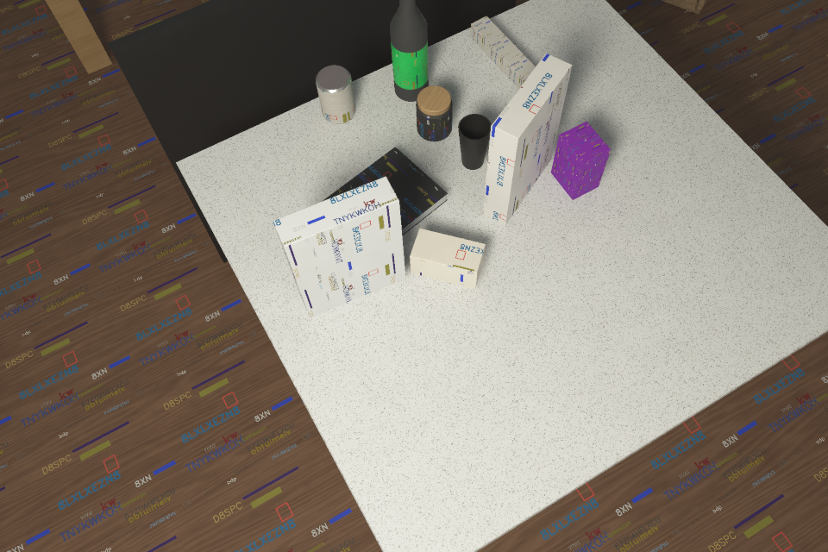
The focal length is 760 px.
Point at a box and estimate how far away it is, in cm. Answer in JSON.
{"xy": [447, 258], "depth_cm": 142.4}
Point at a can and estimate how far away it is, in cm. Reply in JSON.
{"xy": [335, 94], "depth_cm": 157.3}
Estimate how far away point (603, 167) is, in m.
1.50
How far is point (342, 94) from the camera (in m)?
1.58
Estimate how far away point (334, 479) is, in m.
2.17
